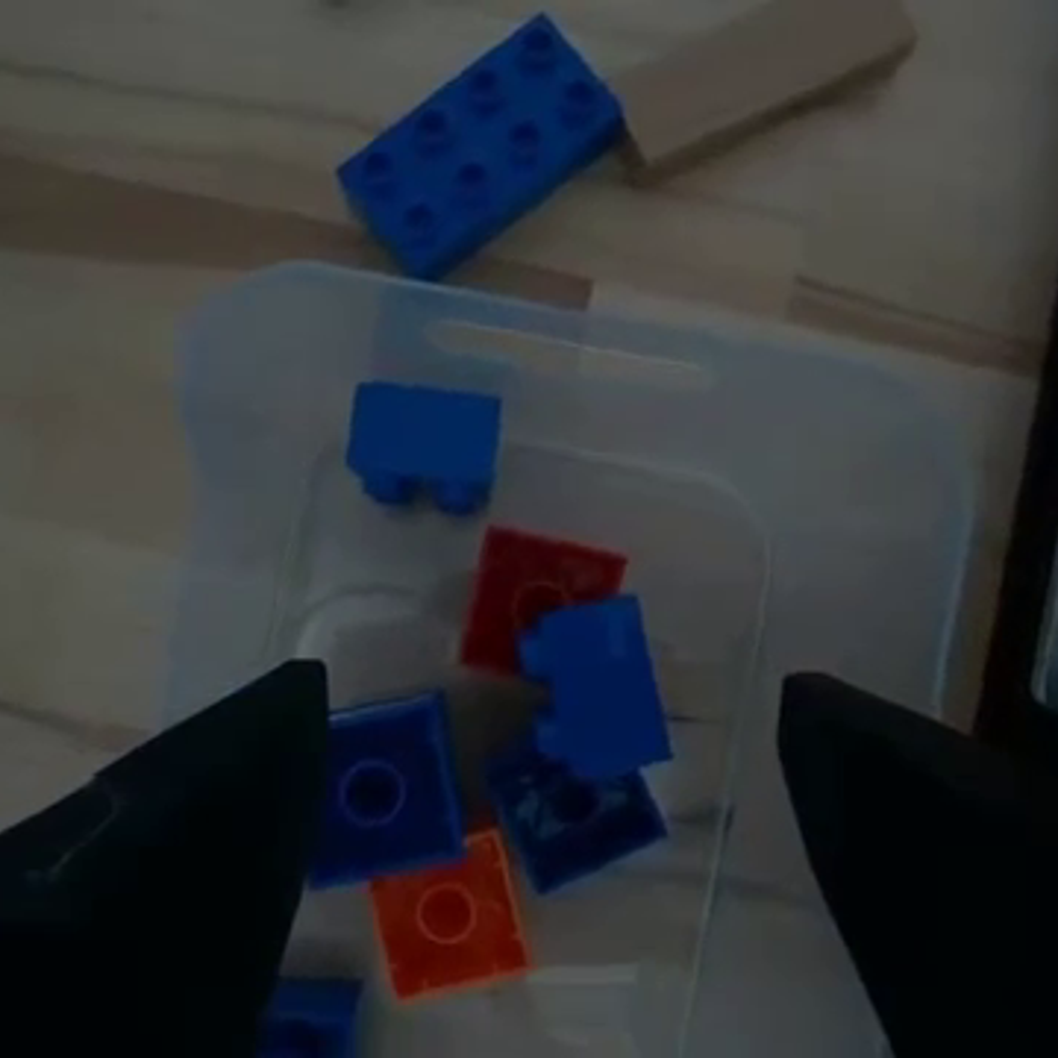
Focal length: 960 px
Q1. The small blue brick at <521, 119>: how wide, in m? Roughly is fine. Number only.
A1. 0.04

